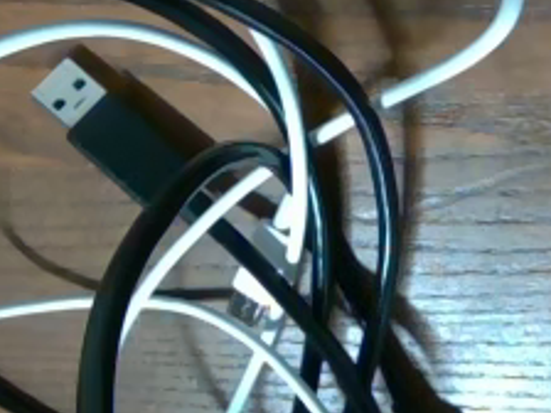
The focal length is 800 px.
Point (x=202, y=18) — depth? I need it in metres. 0.159 metres.
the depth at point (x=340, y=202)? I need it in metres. 0.169 metres.
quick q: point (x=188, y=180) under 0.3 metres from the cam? Yes.
